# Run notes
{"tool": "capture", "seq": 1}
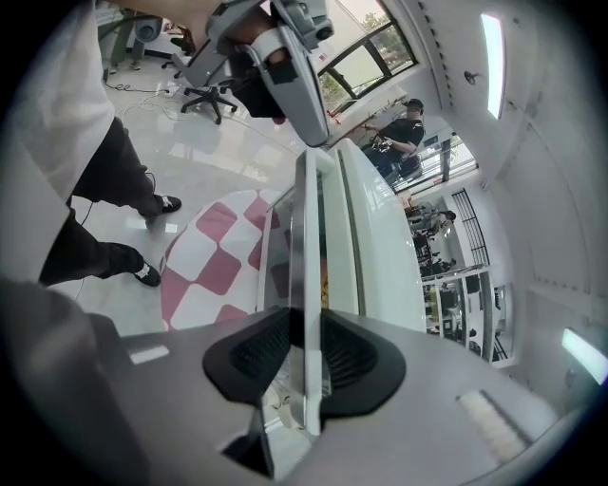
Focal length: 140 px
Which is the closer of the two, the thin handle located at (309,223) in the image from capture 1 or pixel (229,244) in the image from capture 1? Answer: thin handle located at (309,223) in the image from capture 1
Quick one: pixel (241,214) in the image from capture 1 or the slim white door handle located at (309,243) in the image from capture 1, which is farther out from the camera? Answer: pixel (241,214) in the image from capture 1
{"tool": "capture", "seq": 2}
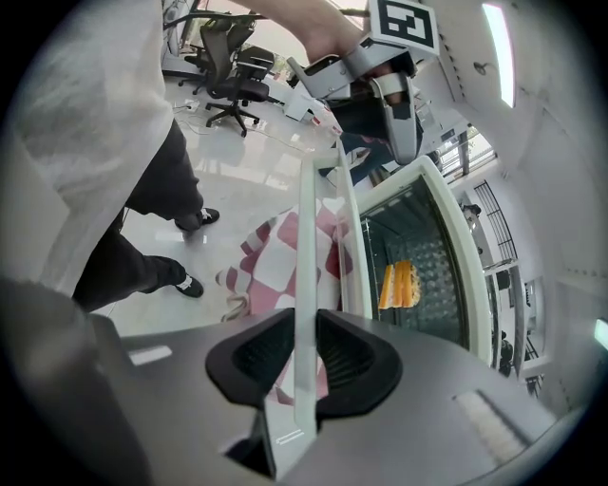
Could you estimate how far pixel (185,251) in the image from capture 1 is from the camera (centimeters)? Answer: 22.5
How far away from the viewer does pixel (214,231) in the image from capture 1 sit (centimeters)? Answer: 27.2
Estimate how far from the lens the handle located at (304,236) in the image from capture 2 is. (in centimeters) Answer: 12.1
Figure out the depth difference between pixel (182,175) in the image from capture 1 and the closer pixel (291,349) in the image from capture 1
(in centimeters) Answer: 71.2
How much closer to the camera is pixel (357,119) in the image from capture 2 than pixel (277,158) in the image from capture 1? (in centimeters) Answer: 138.5
